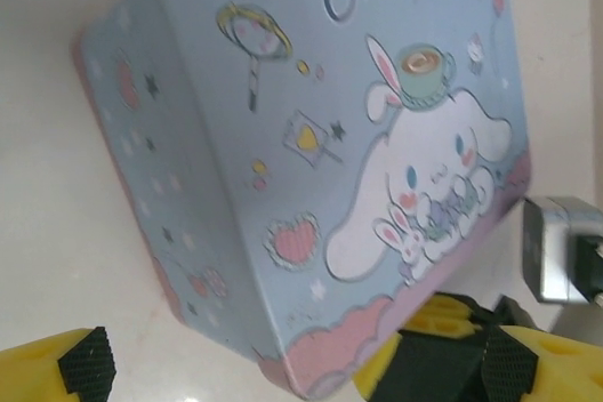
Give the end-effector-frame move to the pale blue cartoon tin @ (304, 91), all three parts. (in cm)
I'd say 0.2 cm right, 4.0 cm up and 5.1 cm forward.
